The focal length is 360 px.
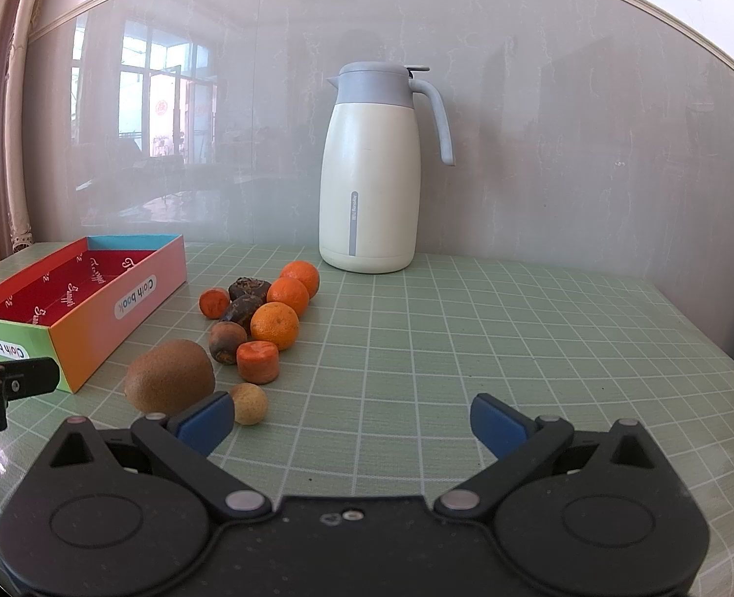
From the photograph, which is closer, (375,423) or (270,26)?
(375,423)

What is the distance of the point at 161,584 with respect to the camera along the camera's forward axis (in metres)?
0.032

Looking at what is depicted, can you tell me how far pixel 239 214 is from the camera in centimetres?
57.1

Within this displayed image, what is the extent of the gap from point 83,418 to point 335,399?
18.1cm

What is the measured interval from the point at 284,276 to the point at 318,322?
0.065 m

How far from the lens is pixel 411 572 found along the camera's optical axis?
0.131ft

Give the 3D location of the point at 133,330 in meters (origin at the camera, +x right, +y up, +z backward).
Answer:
(-0.219, -0.028, -0.292)

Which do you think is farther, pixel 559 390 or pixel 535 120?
pixel 535 120

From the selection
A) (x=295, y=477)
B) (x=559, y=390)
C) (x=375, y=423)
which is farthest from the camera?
(x=559, y=390)

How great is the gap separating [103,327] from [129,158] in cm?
46.8

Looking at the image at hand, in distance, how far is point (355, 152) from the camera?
1.318ft

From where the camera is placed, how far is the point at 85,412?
19.0 cm

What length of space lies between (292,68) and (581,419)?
0.573 meters

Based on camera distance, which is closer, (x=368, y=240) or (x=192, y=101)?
(x=368, y=240)

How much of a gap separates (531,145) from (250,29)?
0.480m

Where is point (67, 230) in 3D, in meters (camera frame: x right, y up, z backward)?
(-0.661, 0.159, -0.599)

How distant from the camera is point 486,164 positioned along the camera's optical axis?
511mm

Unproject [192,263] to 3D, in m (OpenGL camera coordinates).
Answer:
(-0.242, 0.051, -0.468)

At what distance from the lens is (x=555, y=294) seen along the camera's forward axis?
0.434 metres

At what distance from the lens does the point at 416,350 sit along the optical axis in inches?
11.91

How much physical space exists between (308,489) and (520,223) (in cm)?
51.0

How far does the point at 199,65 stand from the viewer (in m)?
0.472

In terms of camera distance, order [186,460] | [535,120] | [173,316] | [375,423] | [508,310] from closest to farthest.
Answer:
[186,460], [375,423], [173,316], [508,310], [535,120]
